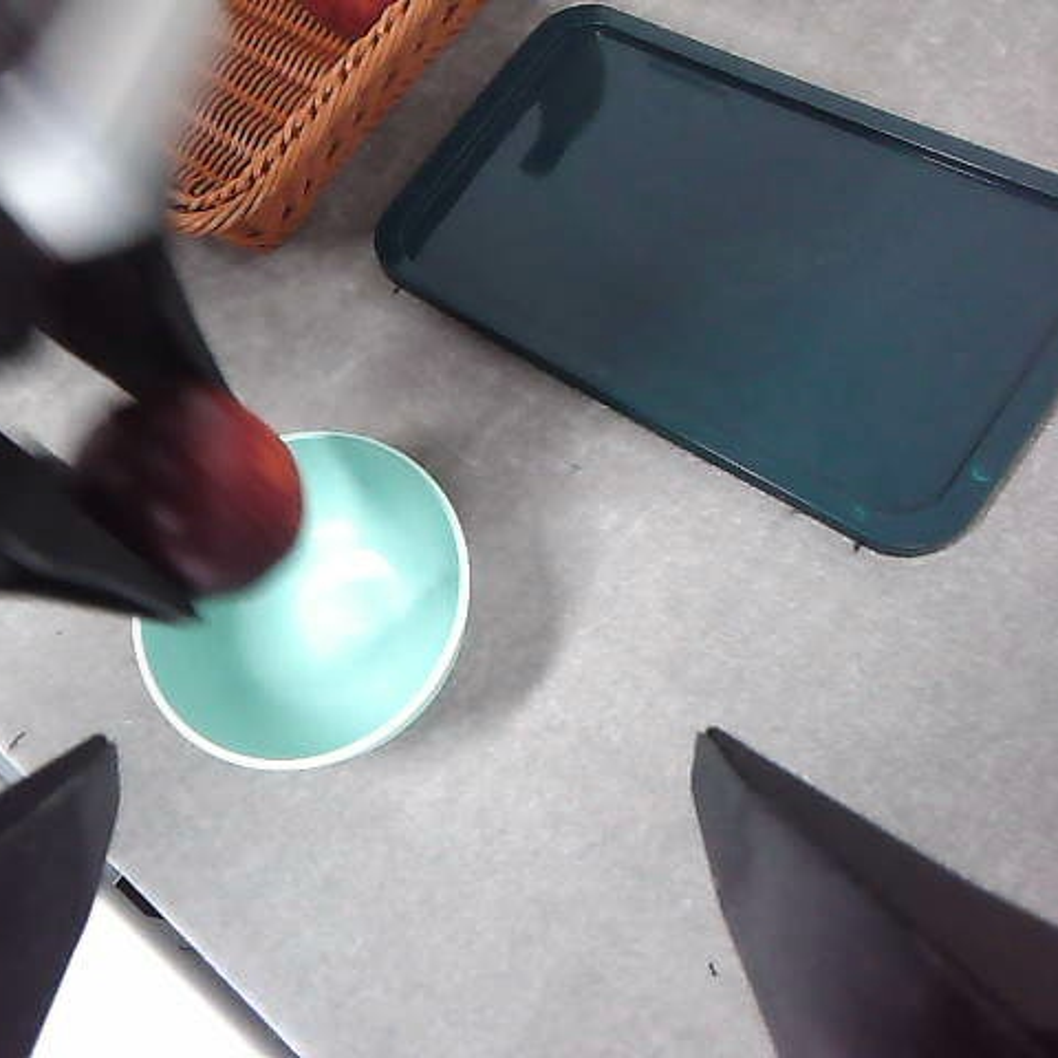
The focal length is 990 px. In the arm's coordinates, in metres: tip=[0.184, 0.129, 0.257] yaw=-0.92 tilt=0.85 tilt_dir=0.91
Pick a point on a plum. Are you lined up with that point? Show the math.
Plum: at (192, 483)
Where the gripper would land if lowered vertically: (600, 913)
Error right in the picture ≈ -0.068 m
Error up in the picture ≈ 0.079 m
Picture right, in the arm's axes = (cos(yaw), sin(yaw)) = (cos(-0.92), sin(-0.92)) = (0.606, -0.796)
Picture up, in the arm's axes = (-sin(yaw), cos(yaw)) = (0.796, 0.606)
Move = error right × picture right + error up × picture up = -0.068 × (0.606, -0.796) + 0.079 × (0.796, 0.606) = (0.022, 0.102) m
Target = tip + move = (0.184, 0.129) + (0.022, 0.102) = (0.206, 0.231) m
Length of the move = √(0.022² + 0.102²) = 0.104 m
Lined up (within 0.02 m)? 0.104 ≥ 0.02, so no
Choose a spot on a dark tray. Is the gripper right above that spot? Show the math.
Dark tray: at (763, 285)
Where the gripper would land if lowered vertically: (600, 913)
Error right in the picture ≈ 0.083 m
Error up in the picture ≈ 0.228 m
Picture right, in the arm's axes = (cos(yaw), sin(yaw)) = (cos(-0.92), sin(-0.92)) = (0.606, -0.796)
Picture up, in the arm's axes = (-sin(yaw), cos(yaw)) = (0.796, 0.606)
Move = error right × picture right + error up × picture up = 0.083 × (0.606, -0.796) + 0.228 × (0.796, 0.606) = (0.232, 0.072) m
Target = tip + move = (0.184, 0.129) + (0.232, 0.072) = (0.416, 0.201) m
Length of the move = √(0.232² + 0.072²) = 0.243 m
Lined up (within 0.02 m)? 0.243 ≥ 0.02, so no
